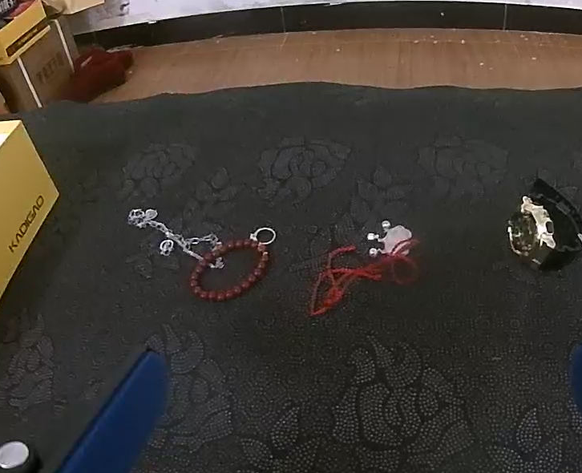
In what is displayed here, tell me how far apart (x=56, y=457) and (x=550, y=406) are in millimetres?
317

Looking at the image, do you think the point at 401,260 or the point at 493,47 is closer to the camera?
the point at 401,260

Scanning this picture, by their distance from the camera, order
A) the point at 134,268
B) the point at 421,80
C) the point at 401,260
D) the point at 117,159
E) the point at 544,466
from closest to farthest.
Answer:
1. the point at 544,466
2. the point at 401,260
3. the point at 134,268
4. the point at 117,159
5. the point at 421,80

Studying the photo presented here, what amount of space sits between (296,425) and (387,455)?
0.214 feet

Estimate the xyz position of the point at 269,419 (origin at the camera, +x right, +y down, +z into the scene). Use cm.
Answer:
(-1.8, 12.7, 32.5)

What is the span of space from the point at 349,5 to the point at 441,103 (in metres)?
1.22

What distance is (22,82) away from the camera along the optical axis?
1.37 m

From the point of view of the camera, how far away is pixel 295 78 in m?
1.46

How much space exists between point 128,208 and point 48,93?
1310 mm

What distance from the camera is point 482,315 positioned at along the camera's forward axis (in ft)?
1.15

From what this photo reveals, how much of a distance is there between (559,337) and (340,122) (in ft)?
1.08

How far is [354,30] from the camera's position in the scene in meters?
1.63

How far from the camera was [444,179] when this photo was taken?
1.480ft

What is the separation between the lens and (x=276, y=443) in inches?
12.28

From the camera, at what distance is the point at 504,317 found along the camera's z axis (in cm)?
34.4

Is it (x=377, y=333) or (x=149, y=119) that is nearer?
(x=377, y=333)

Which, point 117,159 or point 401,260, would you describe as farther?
point 117,159

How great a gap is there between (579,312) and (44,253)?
504 mm

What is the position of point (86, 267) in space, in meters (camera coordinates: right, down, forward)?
(-0.200, 0.031, 0.447)

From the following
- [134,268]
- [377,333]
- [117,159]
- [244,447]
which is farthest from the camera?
[117,159]

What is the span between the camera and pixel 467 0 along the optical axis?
1.47 m

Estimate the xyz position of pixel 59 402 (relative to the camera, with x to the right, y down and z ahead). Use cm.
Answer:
(-19.4, 13.6, 35.5)

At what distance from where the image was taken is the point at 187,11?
167.9 cm
